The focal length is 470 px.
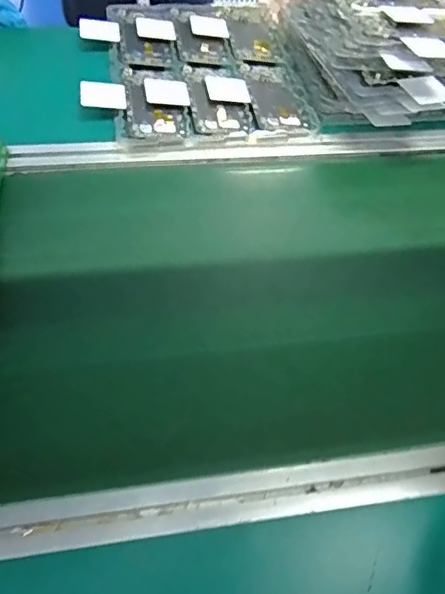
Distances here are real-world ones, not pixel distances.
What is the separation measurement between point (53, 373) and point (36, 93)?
2.064ft

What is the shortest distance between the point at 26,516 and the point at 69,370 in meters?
0.130

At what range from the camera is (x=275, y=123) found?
663 mm

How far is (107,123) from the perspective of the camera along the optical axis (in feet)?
2.226

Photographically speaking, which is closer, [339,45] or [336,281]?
[336,281]

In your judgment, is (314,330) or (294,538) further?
(314,330)

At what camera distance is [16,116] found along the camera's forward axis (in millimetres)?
866

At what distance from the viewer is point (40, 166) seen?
63.0 cm

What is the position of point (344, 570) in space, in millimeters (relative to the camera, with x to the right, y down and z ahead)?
(97, 219, 349)

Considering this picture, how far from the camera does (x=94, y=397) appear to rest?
0.433 meters

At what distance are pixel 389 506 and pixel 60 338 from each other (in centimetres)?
34.0

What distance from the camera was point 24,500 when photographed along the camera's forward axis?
37.9 centimetres

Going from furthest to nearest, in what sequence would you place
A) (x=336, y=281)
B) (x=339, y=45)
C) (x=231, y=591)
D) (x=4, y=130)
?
(x=4, y=130) → (x=339, y=45) → (x=336, y=281) → (x=231, y=591)

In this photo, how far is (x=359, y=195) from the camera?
0.618 m

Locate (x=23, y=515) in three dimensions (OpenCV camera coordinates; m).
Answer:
(-0.160, 0.178, 0.373)

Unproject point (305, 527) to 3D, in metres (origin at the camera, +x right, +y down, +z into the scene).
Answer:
(0.069, 0.193, 0.369)

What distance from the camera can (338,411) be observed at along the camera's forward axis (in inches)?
18.39

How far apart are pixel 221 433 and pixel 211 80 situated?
51.4 centimetres

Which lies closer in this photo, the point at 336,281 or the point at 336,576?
the point at 336,576

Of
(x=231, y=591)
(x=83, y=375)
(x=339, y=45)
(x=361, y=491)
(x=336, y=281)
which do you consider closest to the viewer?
(x=231, y=591)

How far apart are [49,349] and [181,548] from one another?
0.220m

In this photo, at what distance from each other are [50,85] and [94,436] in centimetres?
70.4

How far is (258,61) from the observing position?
765 millimetres
